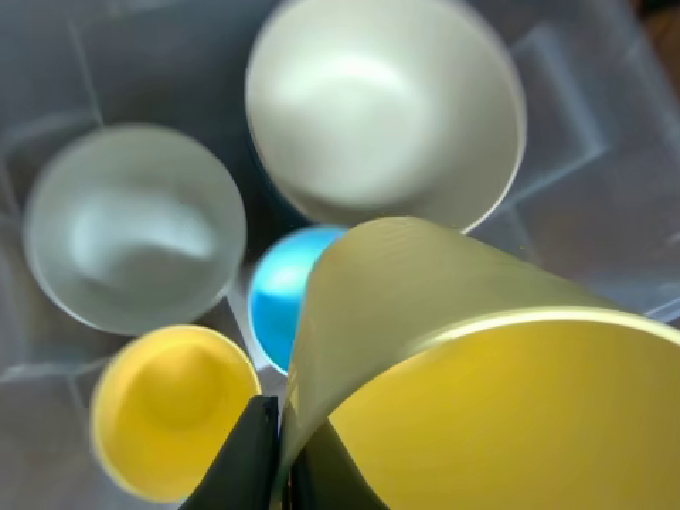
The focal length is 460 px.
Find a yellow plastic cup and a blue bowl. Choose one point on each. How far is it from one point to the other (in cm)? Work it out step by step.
Yellow plastic cup: at (177, 384), depth ≈ 28.2 cm
Blue bowl: at (291, 257), depth ≈ 21.2 cm
Gap in the image plane ≈ 10.3 cm
Depth gap = 28.2 − 21.2 = 7.0 cm
Distance = √(gap in the image plane² + depth gap²) = √(10.3² + 7.0²) = 12.5 cm
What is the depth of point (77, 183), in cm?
26.9
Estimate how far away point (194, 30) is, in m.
0.296
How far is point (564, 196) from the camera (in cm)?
32.6
